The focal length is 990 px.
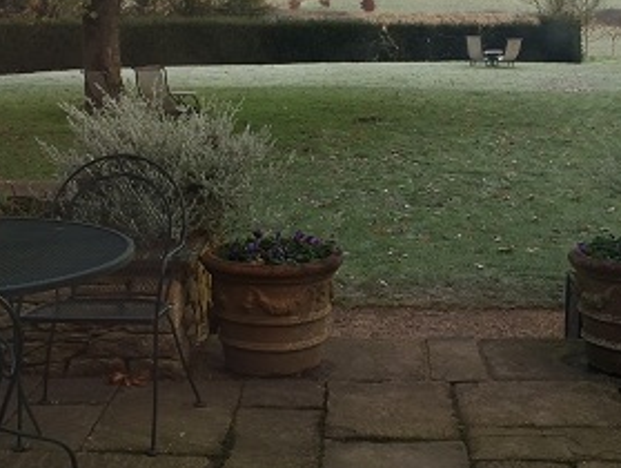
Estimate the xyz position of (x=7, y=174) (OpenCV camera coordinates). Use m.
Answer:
(-2.67, -0.52, 8.75)

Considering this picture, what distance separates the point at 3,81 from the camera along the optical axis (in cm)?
1880

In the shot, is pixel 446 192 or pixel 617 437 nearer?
pixel 617 437

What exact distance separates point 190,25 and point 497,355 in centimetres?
2102

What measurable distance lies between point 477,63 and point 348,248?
1788cm

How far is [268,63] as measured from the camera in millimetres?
24594

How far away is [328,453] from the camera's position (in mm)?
2955

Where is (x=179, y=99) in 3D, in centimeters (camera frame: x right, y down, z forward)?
(-119, -122, 894)

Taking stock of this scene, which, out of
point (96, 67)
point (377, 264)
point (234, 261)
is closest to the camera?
point (234, 261)

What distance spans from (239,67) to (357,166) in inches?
564

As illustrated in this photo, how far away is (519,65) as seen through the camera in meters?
22.7

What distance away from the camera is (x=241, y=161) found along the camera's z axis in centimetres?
397

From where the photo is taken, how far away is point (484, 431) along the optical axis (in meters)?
3.11

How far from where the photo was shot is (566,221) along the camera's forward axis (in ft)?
22.1

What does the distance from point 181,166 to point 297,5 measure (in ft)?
90.5

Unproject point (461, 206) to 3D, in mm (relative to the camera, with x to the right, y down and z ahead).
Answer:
(1105, -206, 7261)

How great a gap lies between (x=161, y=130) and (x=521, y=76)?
1580cm

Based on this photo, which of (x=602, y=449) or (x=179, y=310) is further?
(x=179, y=310)

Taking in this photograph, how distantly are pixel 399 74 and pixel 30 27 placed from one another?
334 inches

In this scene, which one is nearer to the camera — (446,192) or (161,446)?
(161,446)

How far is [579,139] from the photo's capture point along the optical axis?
34.3 feet

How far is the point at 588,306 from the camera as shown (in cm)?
357

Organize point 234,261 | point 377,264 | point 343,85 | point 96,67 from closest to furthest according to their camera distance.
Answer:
point 234,261, point 377,264, point 96,67, point 343,85
